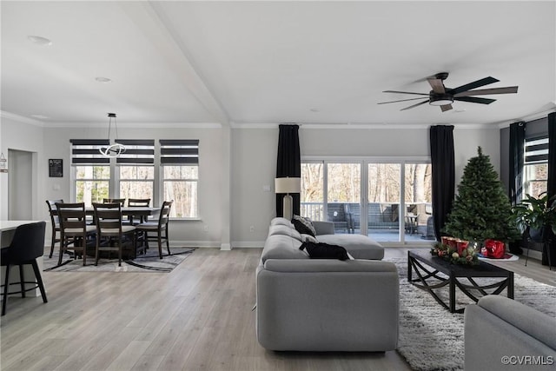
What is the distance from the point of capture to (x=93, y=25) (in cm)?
272

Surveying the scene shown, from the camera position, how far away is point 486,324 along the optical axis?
1.38 m

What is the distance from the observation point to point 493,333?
4.37ft

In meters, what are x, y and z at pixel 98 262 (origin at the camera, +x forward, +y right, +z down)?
(5.30, -2.98, 1.28)

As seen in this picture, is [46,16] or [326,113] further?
[326,113]

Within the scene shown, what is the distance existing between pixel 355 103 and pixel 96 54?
12.1ft

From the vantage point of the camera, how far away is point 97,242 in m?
5.12

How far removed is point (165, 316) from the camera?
10.3ft

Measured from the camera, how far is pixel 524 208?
5434mm

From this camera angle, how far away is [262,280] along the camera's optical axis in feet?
7.72

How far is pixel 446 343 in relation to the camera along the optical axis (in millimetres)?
2549

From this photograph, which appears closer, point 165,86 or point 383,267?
point 383,267

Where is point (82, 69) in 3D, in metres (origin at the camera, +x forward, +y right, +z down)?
(3.74, -2.30, -1.36)

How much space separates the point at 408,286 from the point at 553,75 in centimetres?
312

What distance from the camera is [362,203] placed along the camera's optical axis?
6945mm

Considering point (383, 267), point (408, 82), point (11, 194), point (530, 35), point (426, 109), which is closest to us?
point (383, 267)

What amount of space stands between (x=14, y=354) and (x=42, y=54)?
284 centimetres

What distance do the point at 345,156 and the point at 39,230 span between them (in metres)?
5.41

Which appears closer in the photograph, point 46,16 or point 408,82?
point 46,16

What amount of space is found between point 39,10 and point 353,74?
310 cm

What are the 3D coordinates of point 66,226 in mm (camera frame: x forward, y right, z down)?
(5227, -3462, 668)

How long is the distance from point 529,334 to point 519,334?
3 cm

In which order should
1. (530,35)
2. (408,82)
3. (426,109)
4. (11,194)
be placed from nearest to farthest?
(530,35)
(408,82)
(426,109)
(11,194)
